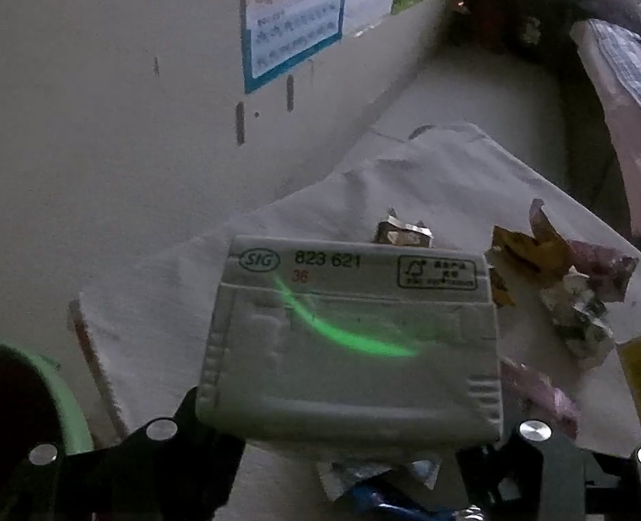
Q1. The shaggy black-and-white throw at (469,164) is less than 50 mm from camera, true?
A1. I'd need a view that shows the shaggy black-and-white throw, and this one doesn't.

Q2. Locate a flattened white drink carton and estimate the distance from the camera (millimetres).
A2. (356,334), 80 mm

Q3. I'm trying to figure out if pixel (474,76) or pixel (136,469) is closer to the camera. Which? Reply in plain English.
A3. Pixel (136,469) is closest.

